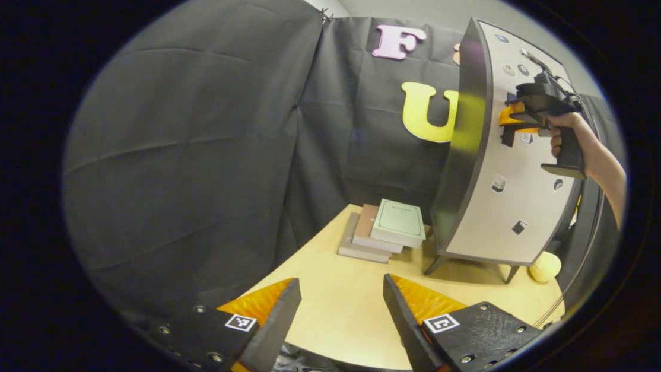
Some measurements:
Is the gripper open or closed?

The gripper is open.

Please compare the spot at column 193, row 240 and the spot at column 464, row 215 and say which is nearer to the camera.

The spot at column 464, row 215 is in front.

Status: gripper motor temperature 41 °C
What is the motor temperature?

41 °C

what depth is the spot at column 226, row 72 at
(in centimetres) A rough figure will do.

About 51 centimeters from the camera.

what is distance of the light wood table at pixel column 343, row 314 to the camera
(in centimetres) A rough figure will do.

33 centimeters from the camera.

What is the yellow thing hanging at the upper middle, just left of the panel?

A letter U

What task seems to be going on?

Using a hand-held gripper at a whiteboard-like panel

